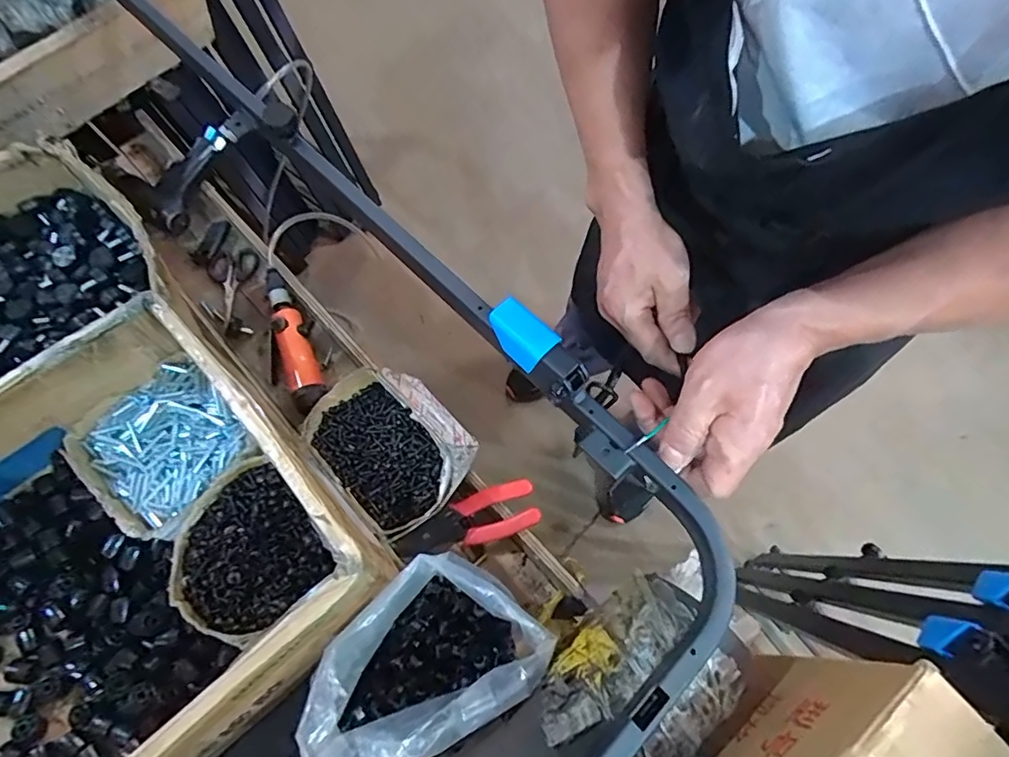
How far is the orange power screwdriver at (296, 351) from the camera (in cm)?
70.9
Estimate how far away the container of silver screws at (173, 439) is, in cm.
57.2
